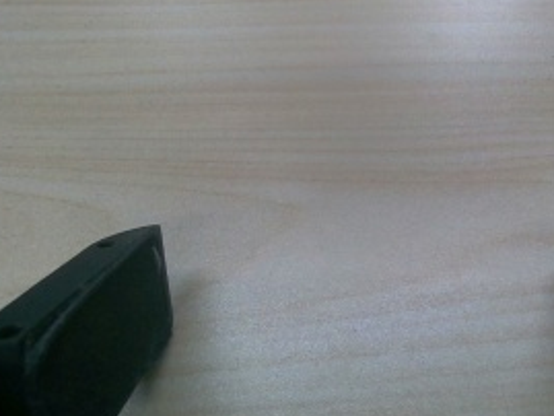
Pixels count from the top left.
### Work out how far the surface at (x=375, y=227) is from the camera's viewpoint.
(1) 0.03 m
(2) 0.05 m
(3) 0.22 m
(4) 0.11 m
4

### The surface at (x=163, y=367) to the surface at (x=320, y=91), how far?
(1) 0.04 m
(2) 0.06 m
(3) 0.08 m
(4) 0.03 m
3

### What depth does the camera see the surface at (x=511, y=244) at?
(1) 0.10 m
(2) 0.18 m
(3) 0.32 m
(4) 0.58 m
1

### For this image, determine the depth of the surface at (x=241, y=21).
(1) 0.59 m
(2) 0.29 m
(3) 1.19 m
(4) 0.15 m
4

